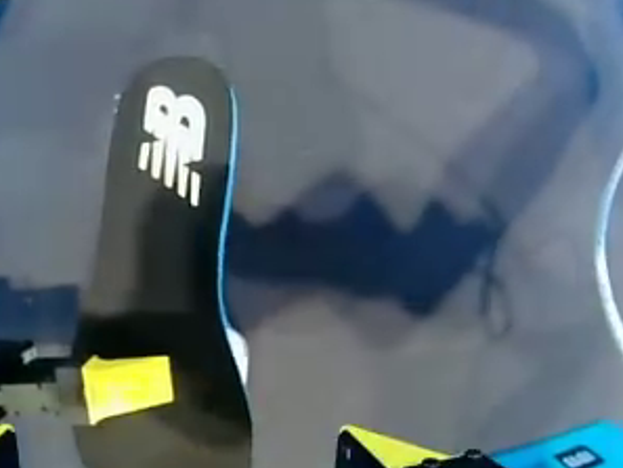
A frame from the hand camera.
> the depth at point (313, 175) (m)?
0.448m or so.
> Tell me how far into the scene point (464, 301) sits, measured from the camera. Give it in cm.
Somewhere near 46.6cm.
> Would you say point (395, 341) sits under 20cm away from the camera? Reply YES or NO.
NO
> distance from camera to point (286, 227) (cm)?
I'd estimate 44.3cm.
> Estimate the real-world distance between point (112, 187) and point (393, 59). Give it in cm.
Somewhere around 37.4cm.
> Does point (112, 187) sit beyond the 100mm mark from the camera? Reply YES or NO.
YES
